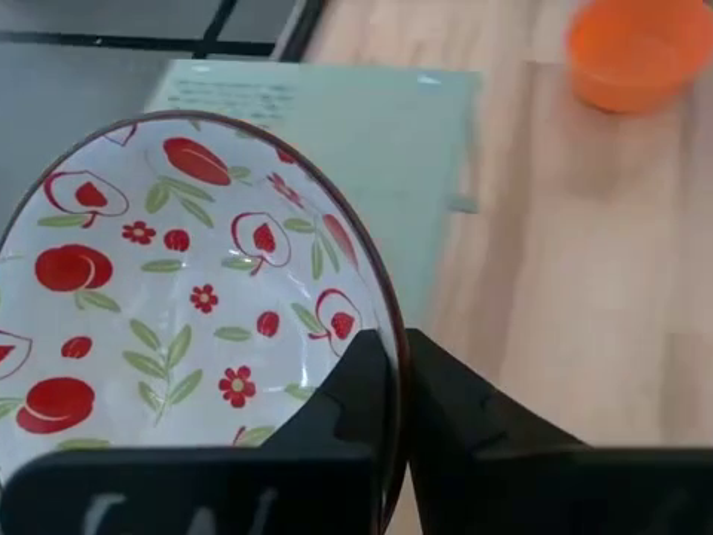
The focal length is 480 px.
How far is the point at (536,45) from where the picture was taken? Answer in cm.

48.5 cm

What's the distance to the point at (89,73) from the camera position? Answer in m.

1.659 m

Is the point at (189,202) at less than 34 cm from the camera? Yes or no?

yes

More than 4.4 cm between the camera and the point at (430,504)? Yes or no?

yes

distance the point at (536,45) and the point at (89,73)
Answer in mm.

1681 mm

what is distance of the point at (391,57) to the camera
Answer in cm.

52.1 cm

